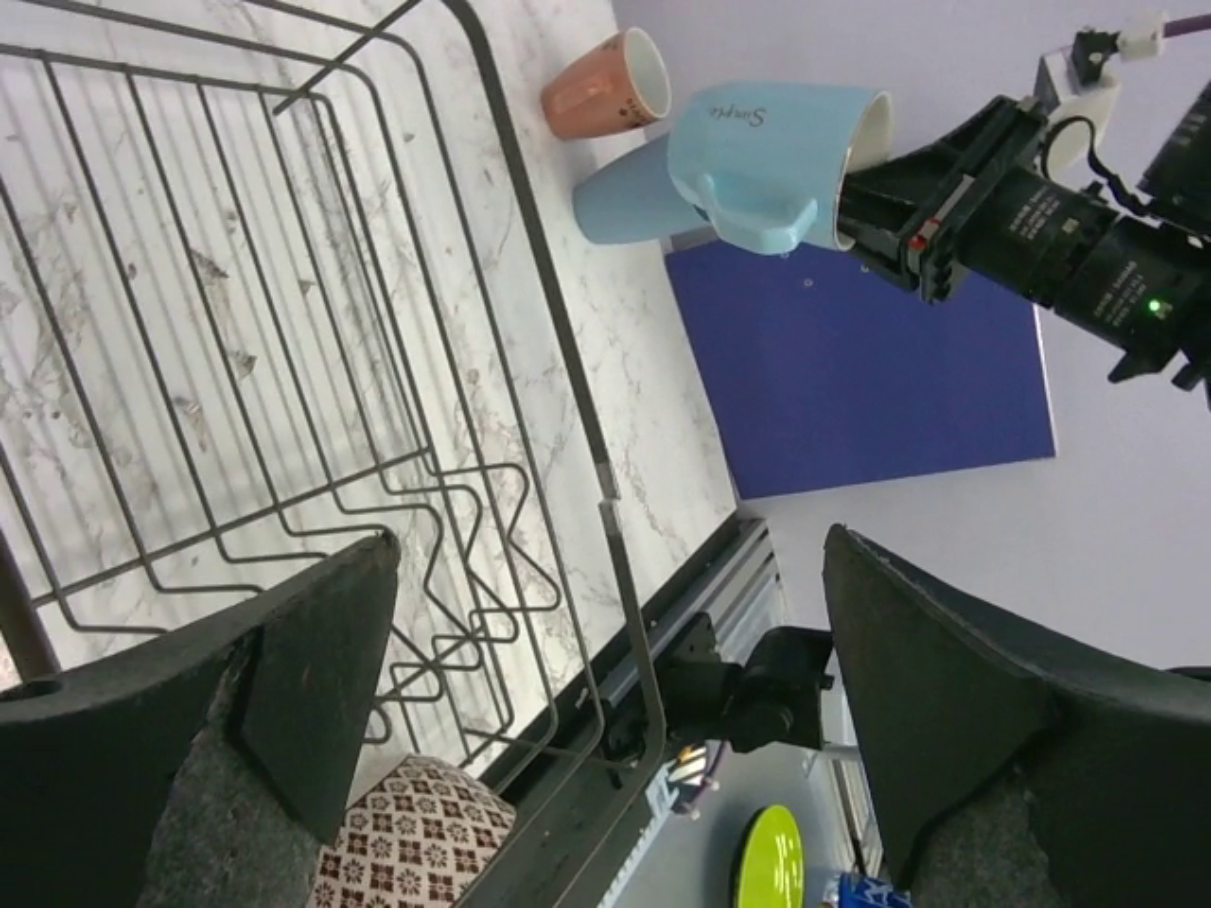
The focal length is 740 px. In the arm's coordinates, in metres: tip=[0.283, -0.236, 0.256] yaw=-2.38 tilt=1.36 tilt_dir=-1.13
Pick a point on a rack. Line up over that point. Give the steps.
Rack: at (271, 297)
Going straight down, the gripper lands at: (80, 617)
Gap right in the image ≈ 0.042 m
Gap up in the image ≈ 0.151 m
Image right, in the arm's axes = (cos(yaw), sin(yaw)) = (cos(-2.38), sin(-2.38)) = (-0.724, -0.690)
Image up, in the arm's axes = (-sin(yaw), cos(yaw)) = (0.690, -0.724)
Move = gap right · image right + gap up · image up = 0.042 · (-0.724, -0.690) + 0.151 · (0.690, -0.724) = (0.074, -0.138) m
Goal = tip + move = (0.283, -0.236) + (0.074, -0.138) = (0.357, -0.374) m
Length of the move = √(0.074² + (-0.138)²) = 0.157 m
Lined up already (within 0.02 m)? 0.157 ≥ 0.02, so no
